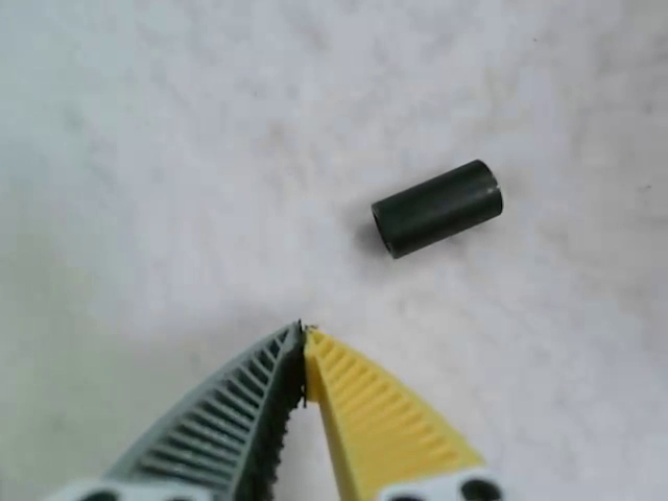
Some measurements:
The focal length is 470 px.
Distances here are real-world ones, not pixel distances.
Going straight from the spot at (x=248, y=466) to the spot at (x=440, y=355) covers 2.9 inches.
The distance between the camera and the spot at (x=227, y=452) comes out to 3.2 inches.
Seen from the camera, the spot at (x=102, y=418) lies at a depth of 5.7 inches.
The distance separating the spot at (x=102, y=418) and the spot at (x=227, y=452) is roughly 3.2 inches.
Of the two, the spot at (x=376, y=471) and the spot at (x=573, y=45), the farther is the spot at (x=573, y=45).
